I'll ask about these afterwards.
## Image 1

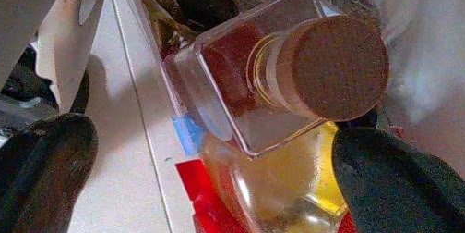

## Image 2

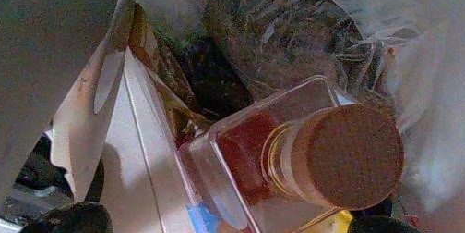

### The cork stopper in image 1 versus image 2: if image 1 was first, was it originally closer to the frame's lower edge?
No

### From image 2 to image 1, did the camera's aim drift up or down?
Down

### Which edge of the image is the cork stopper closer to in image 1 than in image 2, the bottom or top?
Top

